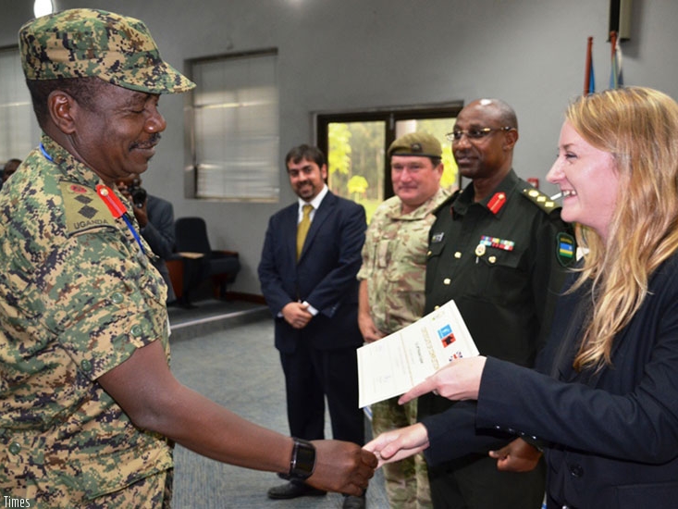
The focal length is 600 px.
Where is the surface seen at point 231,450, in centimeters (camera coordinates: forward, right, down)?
(117, -21, 38)

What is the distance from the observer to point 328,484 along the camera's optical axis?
1.34 metres

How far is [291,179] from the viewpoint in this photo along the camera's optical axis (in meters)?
3.26

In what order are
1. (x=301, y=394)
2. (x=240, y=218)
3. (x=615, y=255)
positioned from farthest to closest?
(x=240, y=218) > (x=301, y=394) > (x=615, y=255)

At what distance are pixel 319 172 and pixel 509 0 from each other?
3.09 meters

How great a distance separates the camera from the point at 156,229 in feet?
14.7

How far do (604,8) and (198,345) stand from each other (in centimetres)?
449

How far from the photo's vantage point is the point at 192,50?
24.1ft

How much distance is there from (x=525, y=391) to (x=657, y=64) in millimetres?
4437

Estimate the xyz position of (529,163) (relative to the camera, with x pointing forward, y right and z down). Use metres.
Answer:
(5.18, 1.66, -0.79)

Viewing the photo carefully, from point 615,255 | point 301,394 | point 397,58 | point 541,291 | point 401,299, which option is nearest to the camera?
point 615,255

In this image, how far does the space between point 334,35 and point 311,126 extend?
972 millimetres

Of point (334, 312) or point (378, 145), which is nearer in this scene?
point (334, 312)

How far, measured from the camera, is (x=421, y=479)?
2.49 m

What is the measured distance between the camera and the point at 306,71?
6.46 m

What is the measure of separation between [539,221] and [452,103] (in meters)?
3.89

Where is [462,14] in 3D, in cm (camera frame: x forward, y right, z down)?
(540, 113, -218)

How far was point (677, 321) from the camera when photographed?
3.00 feet

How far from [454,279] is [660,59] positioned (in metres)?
3.60

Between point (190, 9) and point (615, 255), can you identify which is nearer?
point (615, 255)

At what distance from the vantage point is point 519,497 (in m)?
1.80

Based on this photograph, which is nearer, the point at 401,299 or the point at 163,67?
the point at 163,67

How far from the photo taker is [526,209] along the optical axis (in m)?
1.95
